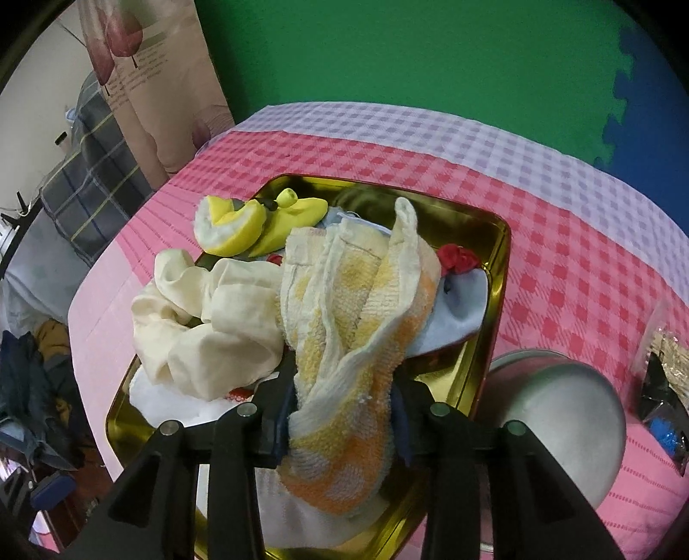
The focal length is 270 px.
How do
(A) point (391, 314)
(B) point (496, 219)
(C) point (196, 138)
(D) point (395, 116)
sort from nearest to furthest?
1. (A) point (391, 314)
2. (B) point (496, 219)
3. (D) point (395, 116)
4. (C) point (196, 138)

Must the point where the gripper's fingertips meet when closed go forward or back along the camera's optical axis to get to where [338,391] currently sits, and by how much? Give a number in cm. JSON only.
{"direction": "back", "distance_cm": 4.9}

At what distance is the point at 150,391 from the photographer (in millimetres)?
114

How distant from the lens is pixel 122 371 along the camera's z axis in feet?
0.603

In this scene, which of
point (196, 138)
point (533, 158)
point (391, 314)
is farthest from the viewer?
point (196, 138)

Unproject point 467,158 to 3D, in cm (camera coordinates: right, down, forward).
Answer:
(13.5, -14.4, 24.0)

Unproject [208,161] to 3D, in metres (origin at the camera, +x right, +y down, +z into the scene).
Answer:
(-0.225, -0.219, 0.367)

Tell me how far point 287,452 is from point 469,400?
0.070 meters

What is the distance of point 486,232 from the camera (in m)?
0.137

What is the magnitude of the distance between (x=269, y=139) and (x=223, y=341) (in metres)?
0.356

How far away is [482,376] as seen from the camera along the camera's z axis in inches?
3.51

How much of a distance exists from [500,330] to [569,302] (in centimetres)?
6.8

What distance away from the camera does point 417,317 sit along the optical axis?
3.54 inches

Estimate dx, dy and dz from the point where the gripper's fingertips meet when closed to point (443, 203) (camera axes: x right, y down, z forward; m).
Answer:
(0.059, -0.089, 0.015)

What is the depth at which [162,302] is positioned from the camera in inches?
4.74

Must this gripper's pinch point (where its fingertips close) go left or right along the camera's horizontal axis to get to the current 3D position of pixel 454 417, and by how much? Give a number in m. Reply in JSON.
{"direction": "right", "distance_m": 0.034}

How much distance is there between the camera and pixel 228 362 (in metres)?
0.104

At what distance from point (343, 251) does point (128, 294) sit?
0.949ft

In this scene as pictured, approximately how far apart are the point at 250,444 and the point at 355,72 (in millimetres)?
487

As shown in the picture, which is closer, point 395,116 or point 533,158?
point 533,158

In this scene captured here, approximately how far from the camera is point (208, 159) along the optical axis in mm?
370

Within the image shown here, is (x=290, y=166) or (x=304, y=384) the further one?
(x=290, y=166)

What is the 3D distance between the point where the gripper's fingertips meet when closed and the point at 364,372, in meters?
0.047

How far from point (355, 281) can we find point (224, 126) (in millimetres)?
644

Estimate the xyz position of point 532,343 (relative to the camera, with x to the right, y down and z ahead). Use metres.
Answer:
(0.121, 0.033, 0.136)

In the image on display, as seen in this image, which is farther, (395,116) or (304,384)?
(395,116)

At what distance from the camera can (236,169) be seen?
0.318 m
